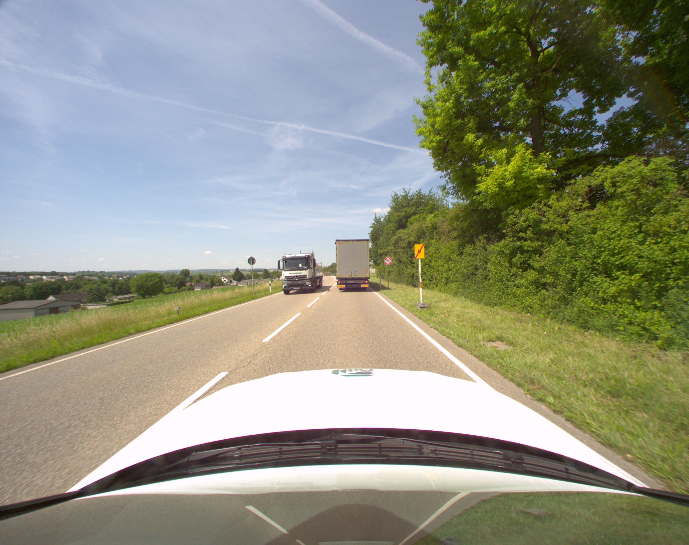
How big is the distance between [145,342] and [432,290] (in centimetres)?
1416

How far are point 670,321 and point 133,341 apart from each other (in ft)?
37.8

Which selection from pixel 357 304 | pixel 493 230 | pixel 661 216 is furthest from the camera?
pixel 493 230

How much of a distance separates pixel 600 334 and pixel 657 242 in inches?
79.0

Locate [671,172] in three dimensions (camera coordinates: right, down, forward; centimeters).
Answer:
(685, -207, 548)

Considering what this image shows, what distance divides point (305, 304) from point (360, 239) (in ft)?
26.4

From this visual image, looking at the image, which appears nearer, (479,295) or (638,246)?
(638,246)

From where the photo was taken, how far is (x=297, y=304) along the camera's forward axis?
1321cm

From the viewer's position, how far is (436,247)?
55.5 ft

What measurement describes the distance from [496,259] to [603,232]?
12.8 ft

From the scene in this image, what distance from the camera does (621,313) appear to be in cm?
521

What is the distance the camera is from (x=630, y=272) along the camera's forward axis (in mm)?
5419

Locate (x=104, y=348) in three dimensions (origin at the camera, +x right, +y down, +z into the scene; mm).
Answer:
(-5930, 1846, 6250)

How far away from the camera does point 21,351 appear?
23.7 ft

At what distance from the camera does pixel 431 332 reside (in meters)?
6.42

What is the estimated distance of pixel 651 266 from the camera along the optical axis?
4880mm

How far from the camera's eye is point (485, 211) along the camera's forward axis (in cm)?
1414

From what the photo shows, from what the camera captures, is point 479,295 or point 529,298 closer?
point 529,298

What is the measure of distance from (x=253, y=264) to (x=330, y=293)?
6348mm

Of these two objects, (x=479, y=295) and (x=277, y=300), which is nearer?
(x=479, y=295)

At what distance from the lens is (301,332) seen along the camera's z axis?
665 centimetres

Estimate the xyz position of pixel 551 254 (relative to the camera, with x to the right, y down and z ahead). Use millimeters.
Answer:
(5736, -461, 7319)

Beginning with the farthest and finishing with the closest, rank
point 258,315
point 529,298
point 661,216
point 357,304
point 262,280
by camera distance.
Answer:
point 262,280 > point 357,304 > point 258,315 > point 529,298 > point 661,216
